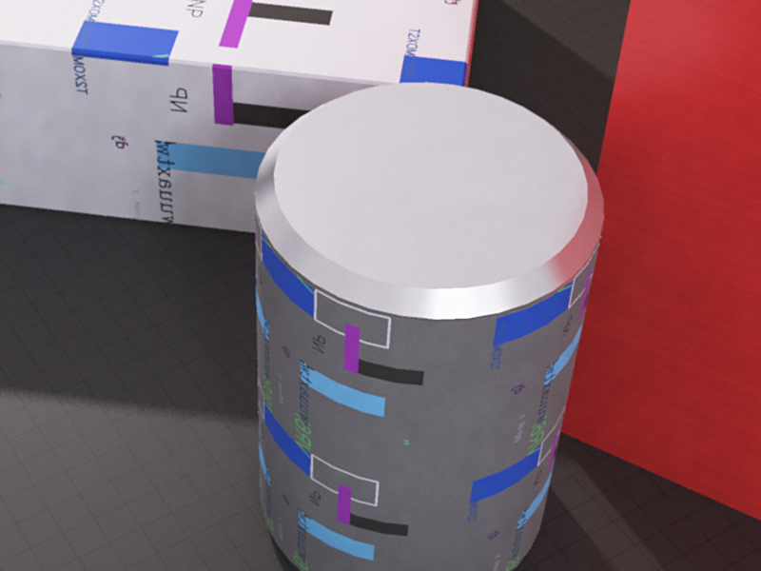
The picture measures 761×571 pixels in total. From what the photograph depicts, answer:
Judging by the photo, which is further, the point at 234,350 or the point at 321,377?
the point at 234,350

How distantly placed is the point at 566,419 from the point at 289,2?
14.6 cm

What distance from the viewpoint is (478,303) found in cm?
29.0

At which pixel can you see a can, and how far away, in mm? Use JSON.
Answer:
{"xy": [417, 326], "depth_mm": 291}

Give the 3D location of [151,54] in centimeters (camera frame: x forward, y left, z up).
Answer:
(41.6, 6.4, 6.5)

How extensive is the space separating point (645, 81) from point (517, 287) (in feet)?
0.203

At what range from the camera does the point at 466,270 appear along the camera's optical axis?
0.293m

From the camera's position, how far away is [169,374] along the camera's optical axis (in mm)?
416

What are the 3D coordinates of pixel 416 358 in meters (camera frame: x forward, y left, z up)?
(0.297, -0.007, -0.015)

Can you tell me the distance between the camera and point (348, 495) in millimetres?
334

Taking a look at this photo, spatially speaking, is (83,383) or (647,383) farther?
(83,383)

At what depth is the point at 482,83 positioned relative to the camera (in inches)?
20.39

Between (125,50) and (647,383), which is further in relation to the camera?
(125,50)

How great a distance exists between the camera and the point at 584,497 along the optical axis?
0.392 meters

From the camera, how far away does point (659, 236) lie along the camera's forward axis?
0.347m

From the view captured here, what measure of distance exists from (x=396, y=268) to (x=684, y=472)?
0.451ft

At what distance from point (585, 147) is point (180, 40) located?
0.147 m

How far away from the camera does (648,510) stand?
0.390m
